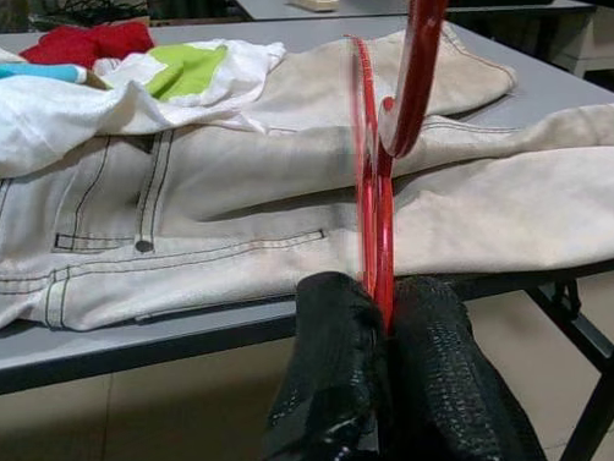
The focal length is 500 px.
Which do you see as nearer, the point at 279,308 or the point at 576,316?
the point at 279,308

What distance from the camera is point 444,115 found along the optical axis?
1.457ft

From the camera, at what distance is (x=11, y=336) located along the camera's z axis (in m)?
0.223

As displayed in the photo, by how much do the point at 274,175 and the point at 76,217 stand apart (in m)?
0.104

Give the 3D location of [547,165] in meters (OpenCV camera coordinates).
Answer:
(0.156, -0.042, 0.306)

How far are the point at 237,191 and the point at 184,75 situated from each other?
0.201m

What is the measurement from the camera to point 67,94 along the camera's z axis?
25.1 cm

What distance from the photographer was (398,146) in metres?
0.076

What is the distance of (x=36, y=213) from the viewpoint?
9.47 inches

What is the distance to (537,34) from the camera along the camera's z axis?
100.9 cm

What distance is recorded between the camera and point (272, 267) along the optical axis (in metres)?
0.250

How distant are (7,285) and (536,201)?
11.17 inches

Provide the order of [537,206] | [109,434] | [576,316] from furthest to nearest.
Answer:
1. [109,434]
2. [576,316]
3. [537,206]

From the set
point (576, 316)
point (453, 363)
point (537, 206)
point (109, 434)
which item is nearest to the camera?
point (453, 363)

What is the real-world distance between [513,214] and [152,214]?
20.7cm

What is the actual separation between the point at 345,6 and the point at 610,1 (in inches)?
19.70

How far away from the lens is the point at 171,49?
0.526 metres

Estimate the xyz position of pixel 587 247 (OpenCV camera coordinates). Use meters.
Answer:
(0.159, 0.010, 0.265)

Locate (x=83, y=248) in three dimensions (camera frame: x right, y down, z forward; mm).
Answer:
(-112, 10, 256)

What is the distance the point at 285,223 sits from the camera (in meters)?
0.286

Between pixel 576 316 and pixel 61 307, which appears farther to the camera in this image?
pixel 576 316

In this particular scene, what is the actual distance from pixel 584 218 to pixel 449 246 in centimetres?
9.4
